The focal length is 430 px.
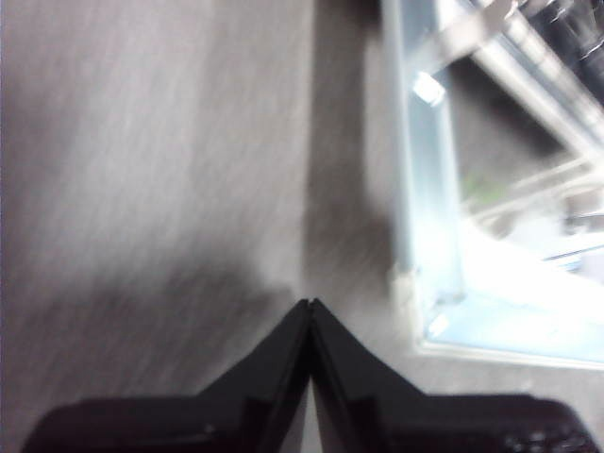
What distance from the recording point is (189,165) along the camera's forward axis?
14.3 cm

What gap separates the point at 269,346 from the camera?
9.8 centimetres

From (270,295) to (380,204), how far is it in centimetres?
7.9

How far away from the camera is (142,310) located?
122 millimetres

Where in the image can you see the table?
(152, 142)

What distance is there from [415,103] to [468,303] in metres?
0.069

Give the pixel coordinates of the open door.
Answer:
(491,284)

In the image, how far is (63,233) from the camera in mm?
114

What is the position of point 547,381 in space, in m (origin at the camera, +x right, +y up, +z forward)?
(0.149, -0.097, 0.269)

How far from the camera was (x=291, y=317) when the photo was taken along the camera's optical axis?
116 mm

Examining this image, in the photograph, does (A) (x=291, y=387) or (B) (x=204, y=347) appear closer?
(A) (x=291, y=387)

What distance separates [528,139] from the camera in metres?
0.348

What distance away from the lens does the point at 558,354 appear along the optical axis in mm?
173

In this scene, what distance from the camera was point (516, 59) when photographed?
0.771 ft

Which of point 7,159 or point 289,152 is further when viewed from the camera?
point 289,152

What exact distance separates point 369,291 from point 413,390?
0.104m

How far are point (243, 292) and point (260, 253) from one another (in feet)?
0.052

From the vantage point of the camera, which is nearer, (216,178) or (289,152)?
(216,178)

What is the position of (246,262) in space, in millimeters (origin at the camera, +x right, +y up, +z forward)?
(-22, -12, 148)
